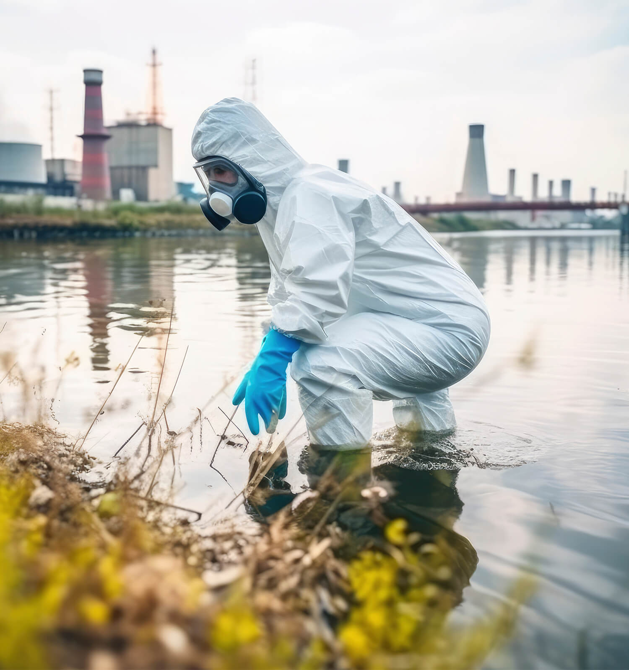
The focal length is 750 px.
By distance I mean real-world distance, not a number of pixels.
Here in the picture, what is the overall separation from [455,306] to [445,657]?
8.07ft

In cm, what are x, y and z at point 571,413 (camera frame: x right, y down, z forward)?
(162, 50, 471)

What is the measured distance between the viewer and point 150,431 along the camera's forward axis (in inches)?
132

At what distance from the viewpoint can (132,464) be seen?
2951 millimetres

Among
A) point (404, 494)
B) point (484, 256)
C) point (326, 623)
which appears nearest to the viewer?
point (326, 623)

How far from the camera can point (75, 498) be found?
246 centimetres

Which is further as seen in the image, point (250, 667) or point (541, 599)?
point (541, 599)

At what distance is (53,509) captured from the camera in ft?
6.82

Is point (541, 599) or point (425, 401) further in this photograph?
point (425, 401)

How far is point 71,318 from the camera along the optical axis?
27.5ft

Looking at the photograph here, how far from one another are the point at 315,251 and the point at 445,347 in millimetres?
841

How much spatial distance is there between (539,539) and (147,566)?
194cm

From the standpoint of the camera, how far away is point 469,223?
72.5 meters

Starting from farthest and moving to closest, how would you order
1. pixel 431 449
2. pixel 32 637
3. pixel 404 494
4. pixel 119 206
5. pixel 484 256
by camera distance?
pixel 119 206 → pixel 484 256 → pixel 431 449 → pixel 404 494 → pixel 32 637

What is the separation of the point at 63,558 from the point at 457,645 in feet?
2.63

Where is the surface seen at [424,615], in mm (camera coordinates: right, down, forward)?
(289, 740, 1969)

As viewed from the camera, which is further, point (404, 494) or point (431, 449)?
point (431, 449)

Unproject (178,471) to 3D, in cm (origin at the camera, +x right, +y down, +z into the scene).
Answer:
(-65, 65, 356)

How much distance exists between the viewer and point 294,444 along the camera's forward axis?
4047 mm

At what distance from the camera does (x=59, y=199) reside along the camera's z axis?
43.8 m

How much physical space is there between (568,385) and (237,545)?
12.5 ft

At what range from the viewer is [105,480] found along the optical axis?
333 cm

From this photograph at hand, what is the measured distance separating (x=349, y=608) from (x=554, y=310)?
29.1ft
